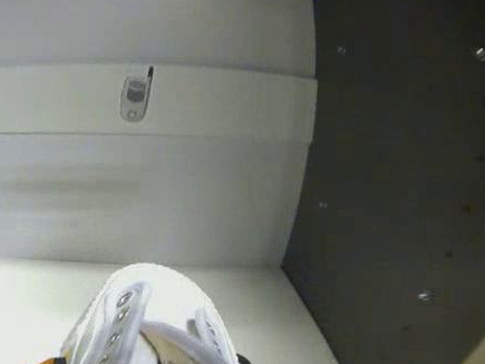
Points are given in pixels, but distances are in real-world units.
distance the spot at pixel <266, 265> to the spot at pixel <96, 105>	10.8in
depth to the spot at pixel <93, 282>	12.7in
the spot at pixel <266, 265> vs the spot at pixel <59, 230> farther	the spot at pixel <266, 265>
the spot at pixel <96, 105> depth	12.1in
the spot at pixel <332, 355> depth estimate	11.4in
